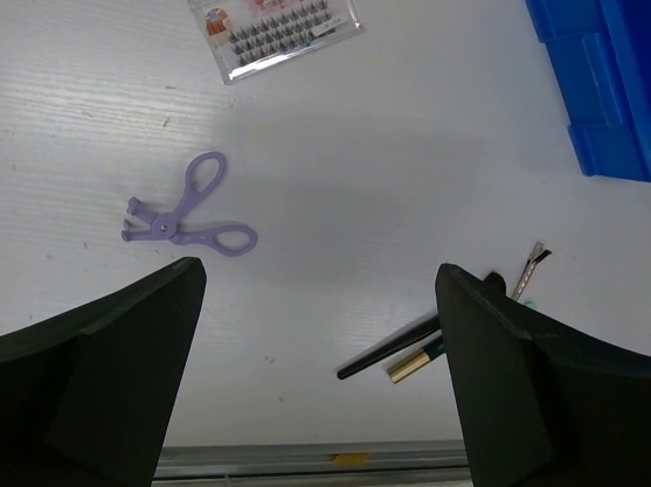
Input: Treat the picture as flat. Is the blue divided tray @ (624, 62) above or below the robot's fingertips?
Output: above
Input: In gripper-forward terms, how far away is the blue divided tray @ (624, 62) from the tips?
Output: 0.215 metres
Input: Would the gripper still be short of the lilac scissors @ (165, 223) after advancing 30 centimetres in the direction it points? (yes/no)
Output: no
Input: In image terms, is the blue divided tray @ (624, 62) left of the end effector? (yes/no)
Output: no
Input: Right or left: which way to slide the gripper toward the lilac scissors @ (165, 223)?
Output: left
